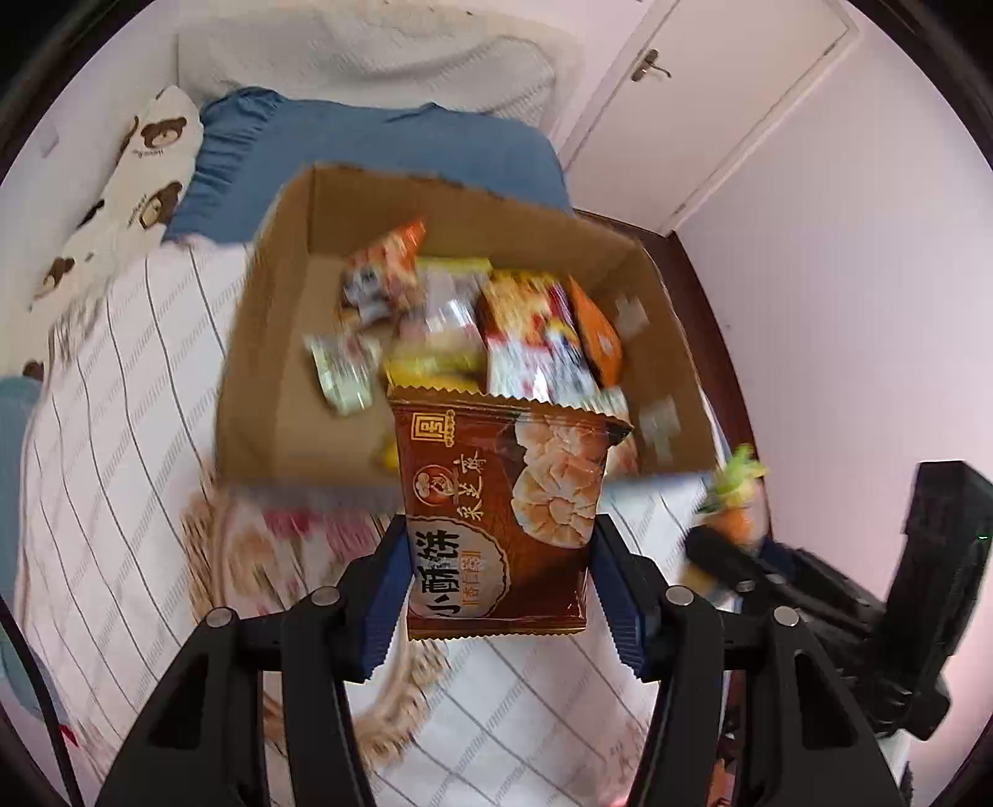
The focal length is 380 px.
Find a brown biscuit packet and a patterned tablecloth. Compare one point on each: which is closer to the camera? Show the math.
Brown biscuit packet: at (500, 522), depth ≈ 10.9 cm
Patterned tablecloth: at (534, 714), depth ≈ 25.6 cm
Compare the depths: 10.9 < 25.6
Closer: brown biscuit packet
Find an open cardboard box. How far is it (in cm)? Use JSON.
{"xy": [280, 385], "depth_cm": 26.3}
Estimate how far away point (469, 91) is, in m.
1.132
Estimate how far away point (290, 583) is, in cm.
23.7
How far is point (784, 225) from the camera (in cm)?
108.4
